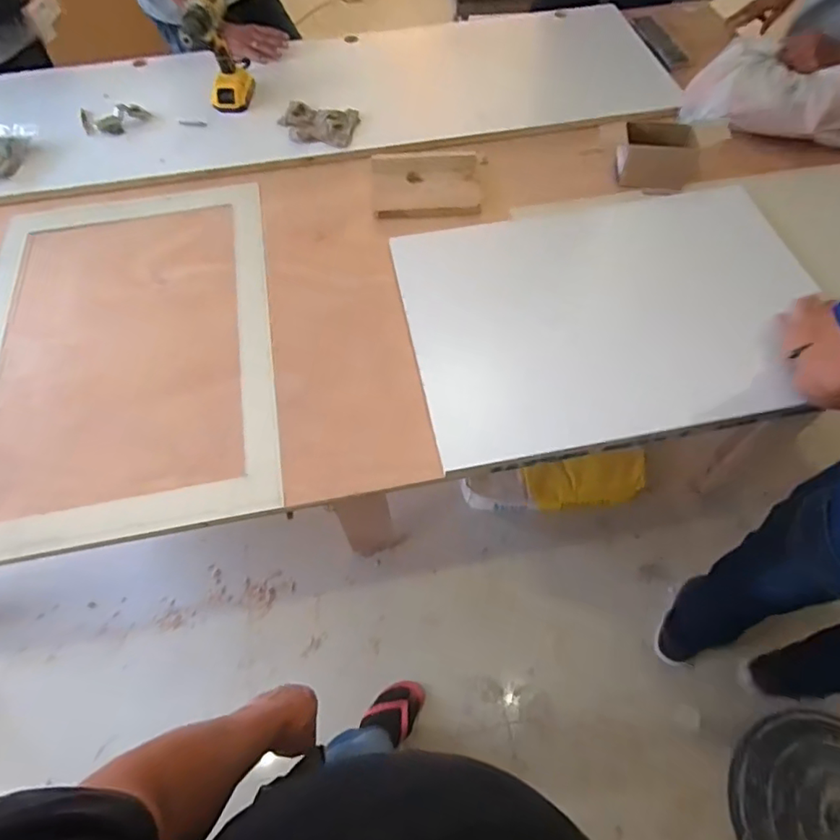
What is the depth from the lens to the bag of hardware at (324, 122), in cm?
114.8
